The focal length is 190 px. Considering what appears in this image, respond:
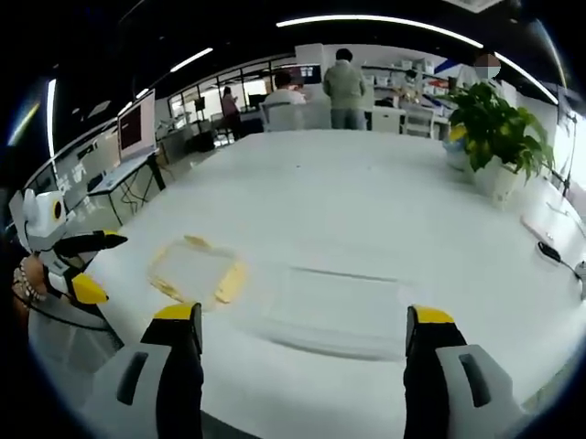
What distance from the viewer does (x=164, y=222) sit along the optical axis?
1.344 feet

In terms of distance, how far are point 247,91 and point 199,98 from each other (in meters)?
1.328

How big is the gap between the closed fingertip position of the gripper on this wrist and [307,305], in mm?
105

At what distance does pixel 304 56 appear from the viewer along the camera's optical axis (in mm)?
3483

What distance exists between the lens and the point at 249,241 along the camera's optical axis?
1.064ft

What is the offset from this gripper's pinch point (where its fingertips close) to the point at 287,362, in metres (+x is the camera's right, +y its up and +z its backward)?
(-0.025, -0.092, -0.038)

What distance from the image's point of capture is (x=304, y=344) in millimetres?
181

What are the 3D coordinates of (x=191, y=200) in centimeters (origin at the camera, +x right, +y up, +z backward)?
(-30.7, 6.3, -48.3)

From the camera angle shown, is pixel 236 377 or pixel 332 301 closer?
pixel 236 377

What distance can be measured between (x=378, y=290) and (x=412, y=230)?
5.72 inches

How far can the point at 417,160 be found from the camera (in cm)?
57.3

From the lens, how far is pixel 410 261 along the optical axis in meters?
0.253

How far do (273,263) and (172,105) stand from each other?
257.16 inches

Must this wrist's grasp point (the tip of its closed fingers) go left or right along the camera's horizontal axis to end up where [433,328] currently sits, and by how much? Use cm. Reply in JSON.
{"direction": "right", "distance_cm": 5.0}

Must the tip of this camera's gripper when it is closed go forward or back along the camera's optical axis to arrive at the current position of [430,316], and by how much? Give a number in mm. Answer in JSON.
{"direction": "back", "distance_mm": 55}

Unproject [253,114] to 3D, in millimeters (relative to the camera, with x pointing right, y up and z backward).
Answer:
(-1088, 2478, -3845)

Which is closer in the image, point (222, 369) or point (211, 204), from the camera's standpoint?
point (222, 369)

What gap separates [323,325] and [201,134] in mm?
5270

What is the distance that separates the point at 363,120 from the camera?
227.3cm

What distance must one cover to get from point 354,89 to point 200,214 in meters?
2.553

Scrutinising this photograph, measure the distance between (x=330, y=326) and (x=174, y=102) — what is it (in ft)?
21.849

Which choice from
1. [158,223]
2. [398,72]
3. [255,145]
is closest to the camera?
[158,223]

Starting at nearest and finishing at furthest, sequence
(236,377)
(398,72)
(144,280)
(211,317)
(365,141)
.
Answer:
(236,377) < (211,317) < (144,280) < (365,141) < (398,72)

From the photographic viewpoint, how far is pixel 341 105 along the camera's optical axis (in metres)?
2.172

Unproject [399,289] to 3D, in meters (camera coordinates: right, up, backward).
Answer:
(0.129, -0.087, -0.220)

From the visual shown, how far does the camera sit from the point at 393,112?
2516mm

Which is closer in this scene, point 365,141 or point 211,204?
point 211,204
